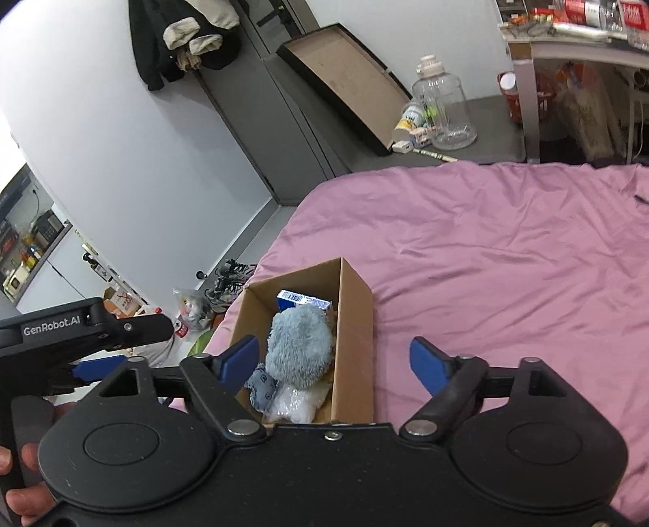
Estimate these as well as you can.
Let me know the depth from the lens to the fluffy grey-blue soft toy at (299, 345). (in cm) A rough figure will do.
29cm
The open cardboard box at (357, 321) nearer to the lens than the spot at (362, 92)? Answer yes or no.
Yes
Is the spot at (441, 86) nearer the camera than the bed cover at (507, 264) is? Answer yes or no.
No
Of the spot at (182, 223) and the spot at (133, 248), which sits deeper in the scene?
The spot at (182, 223)
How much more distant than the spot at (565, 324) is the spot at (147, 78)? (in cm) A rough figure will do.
74cm
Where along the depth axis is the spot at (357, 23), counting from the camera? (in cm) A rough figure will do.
76cm
